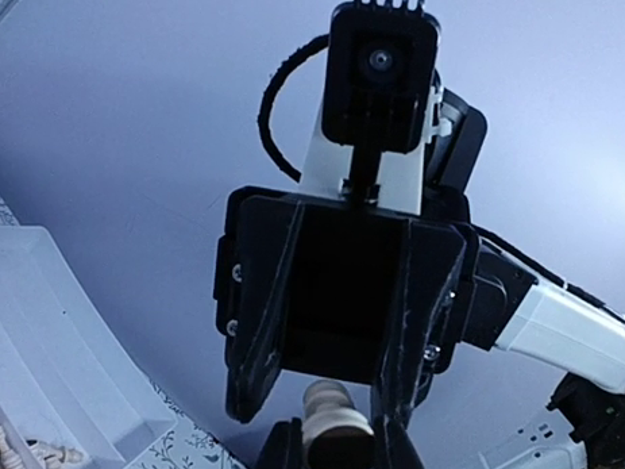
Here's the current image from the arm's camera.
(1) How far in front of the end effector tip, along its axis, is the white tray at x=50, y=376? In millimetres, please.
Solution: Approximately 180 millimetres
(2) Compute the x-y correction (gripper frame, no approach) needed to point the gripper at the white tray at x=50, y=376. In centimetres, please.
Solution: 26.0 centimetres left; 19.9 centimetres down
